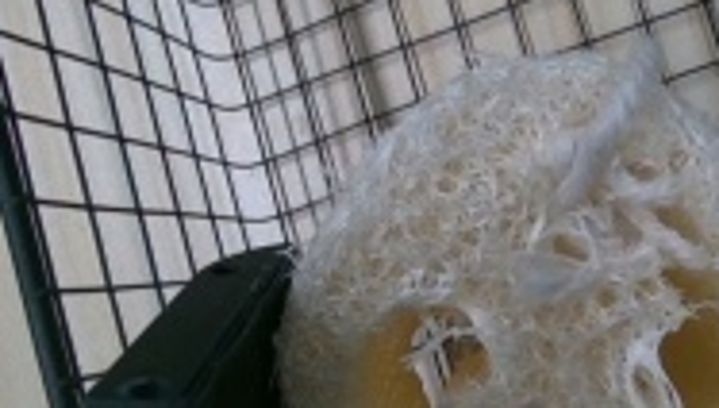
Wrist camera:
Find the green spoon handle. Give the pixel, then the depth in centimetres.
green spoon handle not visible
need distance the surface at x=297, y=94 to the surface at x=667, y=140
I need it in centimetres.
14
Locate the loofah sponge with one point.
x=567, y=336
Of the surface at x=444, y=205 and the surface at x=186, y=232, which sits deeper in the scene?
surface at x=186, y=232
